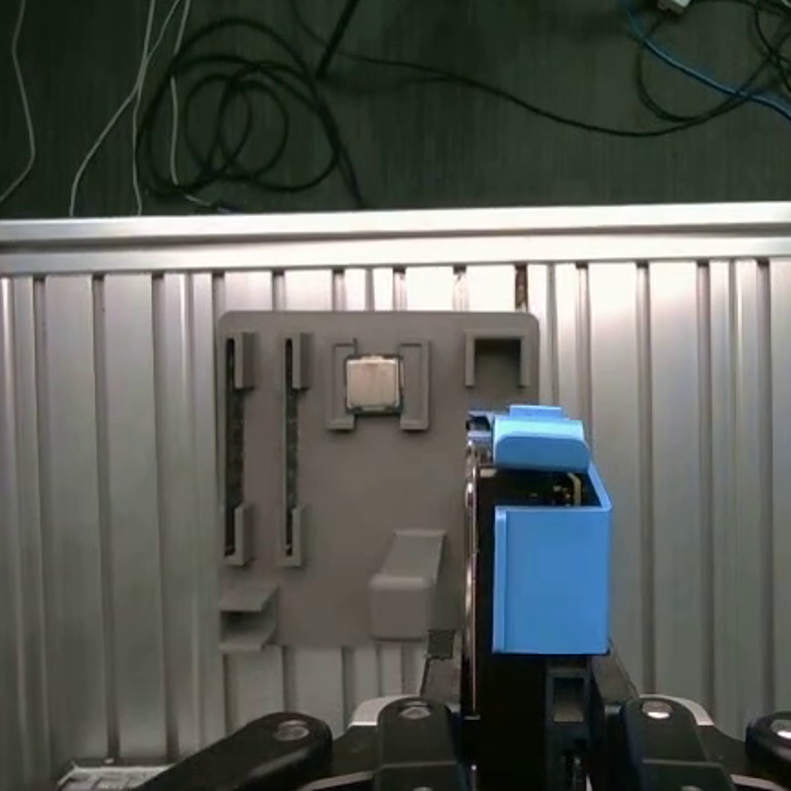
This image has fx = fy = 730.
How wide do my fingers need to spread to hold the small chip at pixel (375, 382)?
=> 0.035 m
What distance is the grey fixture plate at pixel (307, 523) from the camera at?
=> 0.465 m
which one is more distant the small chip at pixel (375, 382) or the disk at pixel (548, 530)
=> the small chip
